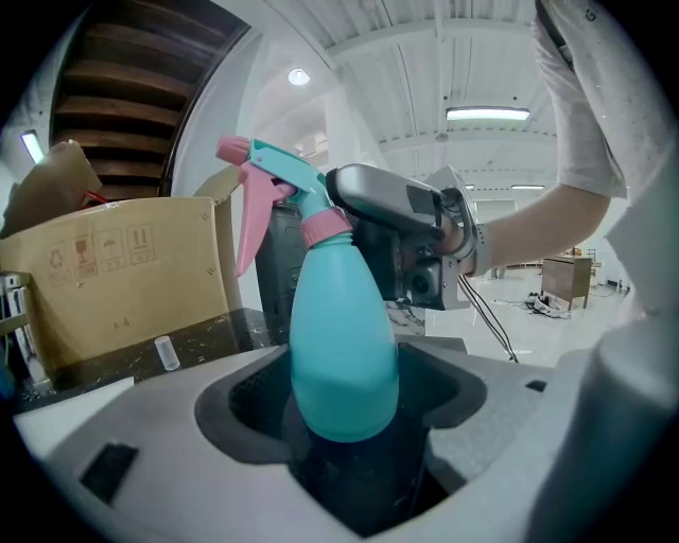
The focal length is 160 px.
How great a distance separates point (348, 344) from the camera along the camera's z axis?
71 mm

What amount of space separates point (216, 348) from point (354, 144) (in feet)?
5.182

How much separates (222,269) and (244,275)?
4.86 inches

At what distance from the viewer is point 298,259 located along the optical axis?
1.012 metres

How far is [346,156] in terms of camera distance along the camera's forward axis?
3.851 ft

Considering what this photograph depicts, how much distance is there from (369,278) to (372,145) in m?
3.037

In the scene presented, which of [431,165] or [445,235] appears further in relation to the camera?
[431,165]

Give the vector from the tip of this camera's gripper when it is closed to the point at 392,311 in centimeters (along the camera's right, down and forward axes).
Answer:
(19.9, 12.4, 53.0)

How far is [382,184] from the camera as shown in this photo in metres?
0.087

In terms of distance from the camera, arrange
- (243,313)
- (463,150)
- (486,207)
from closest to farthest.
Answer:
(243,313), (463,150), (486,207)

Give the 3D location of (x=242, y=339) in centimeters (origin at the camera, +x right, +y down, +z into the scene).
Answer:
(-17.0, 12.1, 23.4)

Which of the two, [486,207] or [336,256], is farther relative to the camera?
[486,207]

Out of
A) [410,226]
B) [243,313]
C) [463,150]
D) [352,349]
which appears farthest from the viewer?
[463,150]

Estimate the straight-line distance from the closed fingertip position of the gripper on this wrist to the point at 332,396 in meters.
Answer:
0.045

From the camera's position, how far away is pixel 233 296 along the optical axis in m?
0.595

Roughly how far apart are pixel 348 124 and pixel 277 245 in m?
1.232

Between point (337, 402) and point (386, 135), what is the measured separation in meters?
3.258

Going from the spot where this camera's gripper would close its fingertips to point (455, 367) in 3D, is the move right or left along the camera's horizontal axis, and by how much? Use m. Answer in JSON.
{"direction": "right", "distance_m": 0.036}

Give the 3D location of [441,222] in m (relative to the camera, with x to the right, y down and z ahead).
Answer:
(0.090, -0.042, 0.129)

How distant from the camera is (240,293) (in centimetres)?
58.4

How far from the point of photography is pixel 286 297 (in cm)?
91.5

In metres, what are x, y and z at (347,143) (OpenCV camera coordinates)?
(0.044, -1.061, 1.154)

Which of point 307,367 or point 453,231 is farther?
point 453,231

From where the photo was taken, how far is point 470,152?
6.831 feet

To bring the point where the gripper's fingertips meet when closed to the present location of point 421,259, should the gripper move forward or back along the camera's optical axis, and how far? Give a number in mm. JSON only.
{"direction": "forward", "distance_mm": 42}

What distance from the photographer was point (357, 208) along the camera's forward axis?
0.089 meters

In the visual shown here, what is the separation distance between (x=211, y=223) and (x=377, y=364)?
0.411 meters
